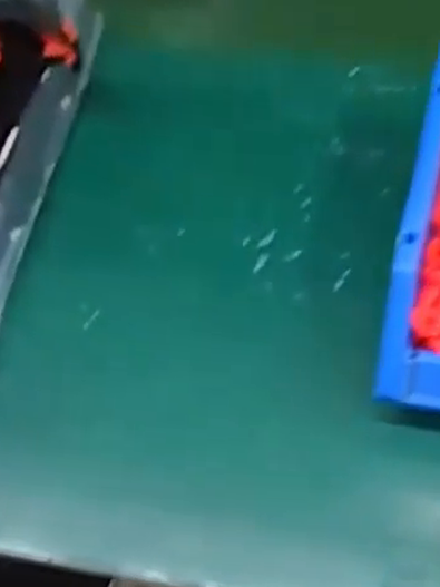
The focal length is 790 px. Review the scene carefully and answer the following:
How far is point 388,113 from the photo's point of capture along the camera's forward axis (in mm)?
480

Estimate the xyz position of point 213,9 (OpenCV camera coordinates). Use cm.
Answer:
(-0.3, -19.5, 57.2)

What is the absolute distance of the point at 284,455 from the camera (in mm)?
401

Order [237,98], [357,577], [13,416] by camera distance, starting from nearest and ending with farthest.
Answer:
[357,577] → [13,416] → [237,98]

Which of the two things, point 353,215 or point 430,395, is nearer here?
point 430,395

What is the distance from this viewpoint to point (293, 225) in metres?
0.46

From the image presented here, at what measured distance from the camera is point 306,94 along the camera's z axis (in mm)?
503

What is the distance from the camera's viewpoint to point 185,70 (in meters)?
0.53

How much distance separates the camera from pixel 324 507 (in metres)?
0.38

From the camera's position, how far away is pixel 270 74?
52.1 cm

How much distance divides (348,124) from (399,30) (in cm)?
12.7

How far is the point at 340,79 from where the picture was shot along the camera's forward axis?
50.5 centimetres

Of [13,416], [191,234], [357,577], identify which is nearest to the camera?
[357,577]

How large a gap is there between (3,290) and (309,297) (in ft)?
0.55

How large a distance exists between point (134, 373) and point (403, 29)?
31.9 centimetres

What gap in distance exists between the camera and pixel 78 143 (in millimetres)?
498

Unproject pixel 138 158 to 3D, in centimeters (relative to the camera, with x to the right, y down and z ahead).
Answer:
(-4.8, -8.0, 49.0)

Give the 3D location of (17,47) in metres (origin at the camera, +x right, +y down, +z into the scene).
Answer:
(-0.119, -0.145, 0.499)

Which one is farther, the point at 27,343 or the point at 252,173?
the point at 252,173

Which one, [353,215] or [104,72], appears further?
[104,72]

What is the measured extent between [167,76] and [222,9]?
7.8cm

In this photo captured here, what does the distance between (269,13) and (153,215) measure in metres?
0.19
